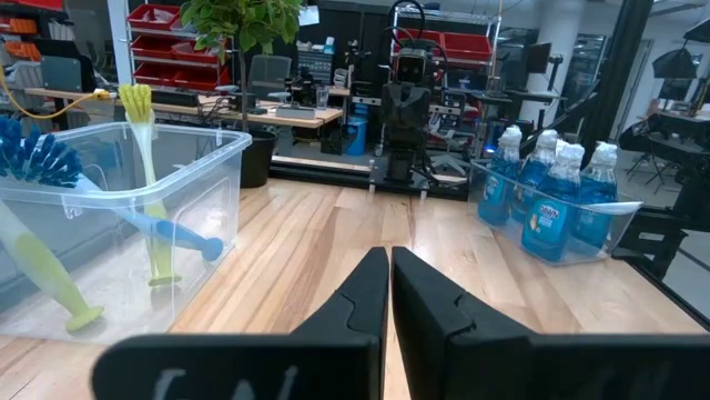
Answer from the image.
So how far away from us is pixel 606,253 in this picture, in inches?
about 21.7 in
How far from the camera would you say pixel 172,25 is, in inches?
about 184.3 in
Could you estimate how far pixel 241,247 is from the camera, in inches?
about 19.3 in
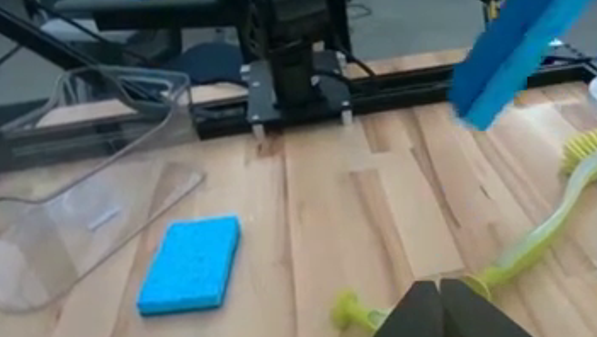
So how far away from us is pixel 465,14 in this picture, in inches?
about 142.4 in
How far from the camera would you say pixel 568,82 is, in inches?
about 26.4 in
Could you estimate how far pixel 534,167 is from the camera, in inches?
about 20.5 in
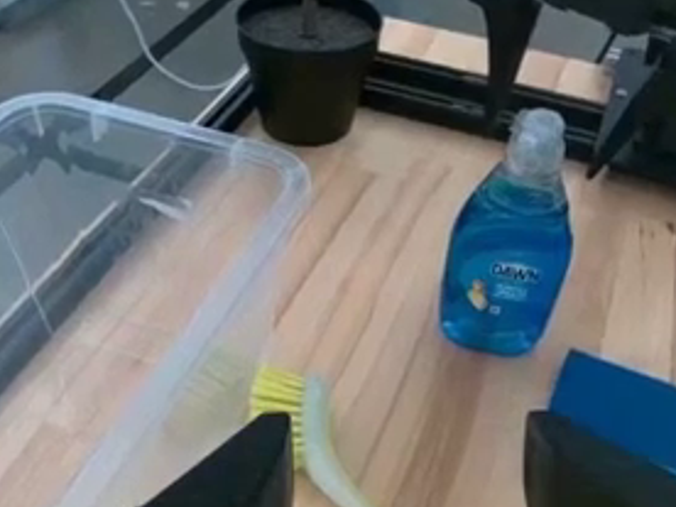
So how far away from us is pixel 67,15 in this picture, in inches?
about 107.4 in
How far from the camera would you say pixel 456,199 is, in inches?
about 25.6 in
Could you estimate how far pixel 280,322 is from the camera, in inches?
about 21.1 in
